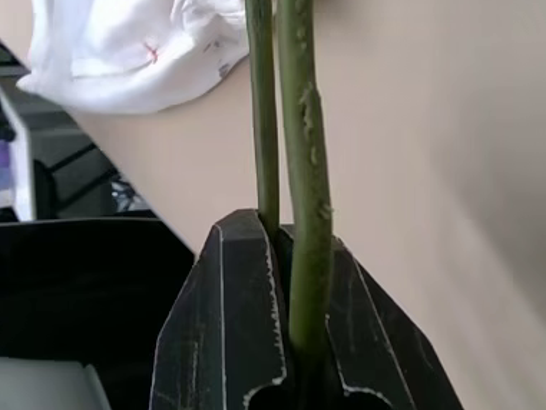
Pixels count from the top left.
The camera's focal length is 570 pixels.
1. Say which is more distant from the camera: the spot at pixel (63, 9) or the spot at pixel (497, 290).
spot at pixel (63, 9)
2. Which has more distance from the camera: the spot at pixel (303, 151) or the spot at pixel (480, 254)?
spot at pixel (480, 254)
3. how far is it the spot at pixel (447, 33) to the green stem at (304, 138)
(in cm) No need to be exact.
7
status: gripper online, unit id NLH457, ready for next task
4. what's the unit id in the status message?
the unit id is NLH457.
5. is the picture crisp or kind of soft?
a bit soft and grainy
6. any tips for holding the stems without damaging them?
grip gently, don't crush or bend them
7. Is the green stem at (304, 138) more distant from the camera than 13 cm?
no
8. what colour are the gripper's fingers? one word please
black
